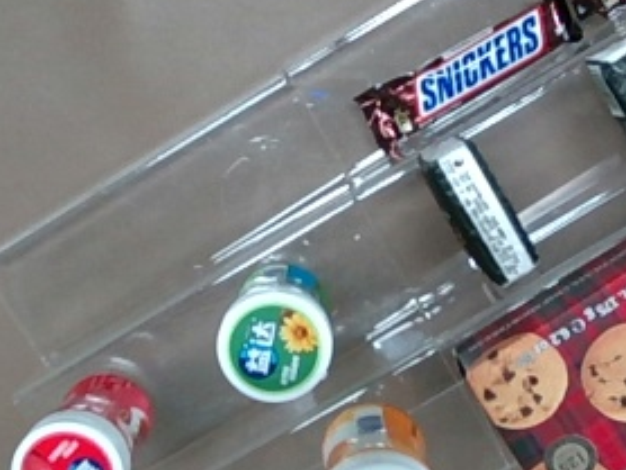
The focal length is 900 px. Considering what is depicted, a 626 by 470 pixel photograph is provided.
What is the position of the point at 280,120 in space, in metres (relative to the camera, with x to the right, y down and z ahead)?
(-0.021, -0.074, 0.575)

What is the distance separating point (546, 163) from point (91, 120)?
0.297 m

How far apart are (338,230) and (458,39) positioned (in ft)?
0.474

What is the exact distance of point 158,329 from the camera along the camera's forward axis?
0.577m

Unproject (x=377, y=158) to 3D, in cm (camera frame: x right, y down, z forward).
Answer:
(4.2, -5.0, 58.0)

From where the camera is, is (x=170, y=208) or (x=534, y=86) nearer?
(x=534, y=86)

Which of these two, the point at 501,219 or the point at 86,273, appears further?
the point at 86,273

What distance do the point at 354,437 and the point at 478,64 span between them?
19.8cm

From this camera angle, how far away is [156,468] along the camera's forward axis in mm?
591

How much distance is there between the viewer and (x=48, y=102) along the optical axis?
1.900 ft

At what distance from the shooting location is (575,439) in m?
0.419

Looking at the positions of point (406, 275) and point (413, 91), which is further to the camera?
point (406, 275)

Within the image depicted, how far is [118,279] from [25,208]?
0.246ft

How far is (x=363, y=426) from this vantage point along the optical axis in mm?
415

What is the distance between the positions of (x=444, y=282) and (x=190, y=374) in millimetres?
176

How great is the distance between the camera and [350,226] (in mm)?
582

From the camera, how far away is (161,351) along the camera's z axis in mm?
581

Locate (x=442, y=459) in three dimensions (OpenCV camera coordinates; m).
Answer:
(0.079, 0.136, 0.541)

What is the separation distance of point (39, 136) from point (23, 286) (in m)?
0.099

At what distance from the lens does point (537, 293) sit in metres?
0.466

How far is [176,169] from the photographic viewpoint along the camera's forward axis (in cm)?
57.9
